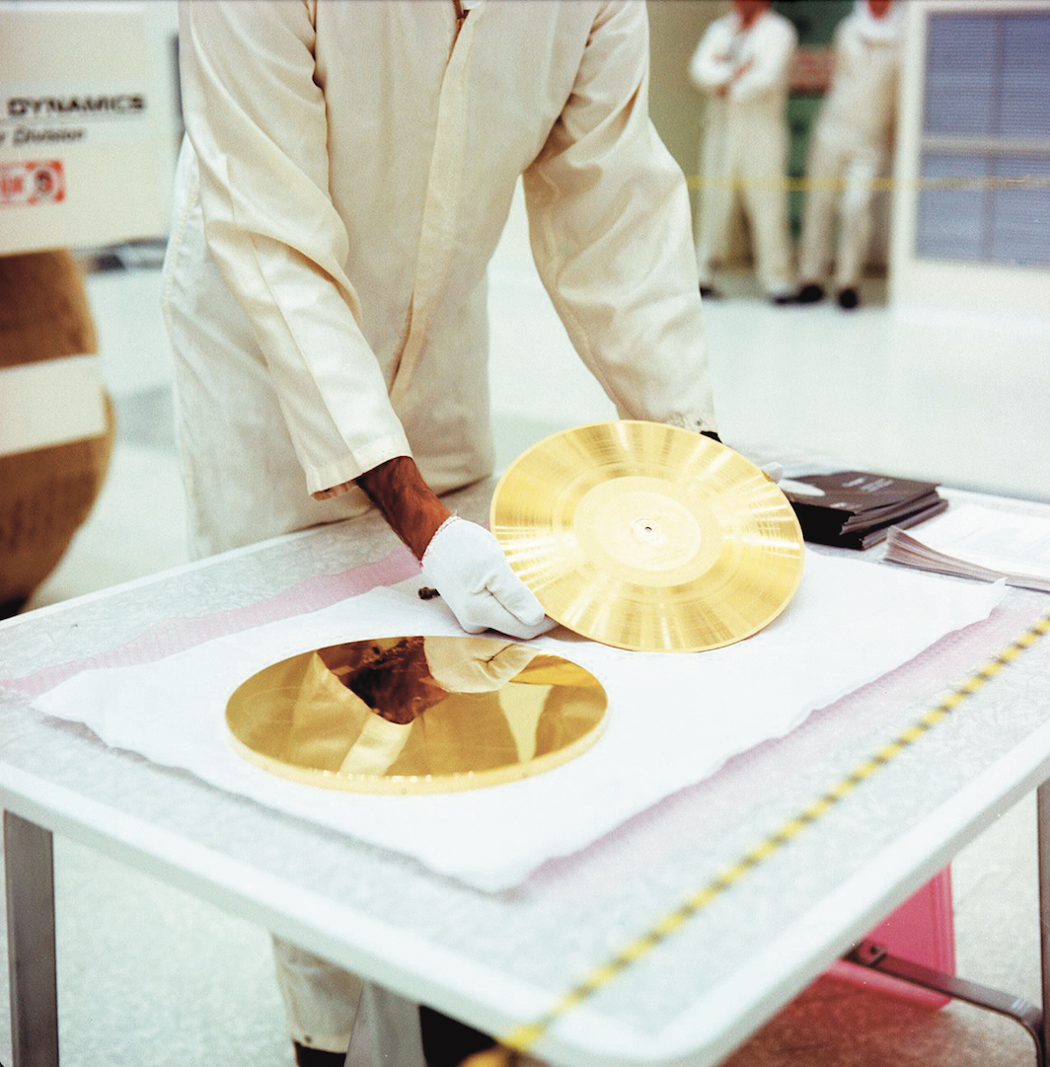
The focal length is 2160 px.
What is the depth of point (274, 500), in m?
2.28
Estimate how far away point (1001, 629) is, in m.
1.93
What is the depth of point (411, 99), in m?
2.07
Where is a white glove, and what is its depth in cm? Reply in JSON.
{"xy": [481, 581], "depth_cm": 185.1}
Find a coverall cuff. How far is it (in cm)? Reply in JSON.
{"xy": [353, 466], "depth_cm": 198.6}
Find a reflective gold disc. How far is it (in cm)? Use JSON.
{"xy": [415, 714], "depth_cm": 167.4}
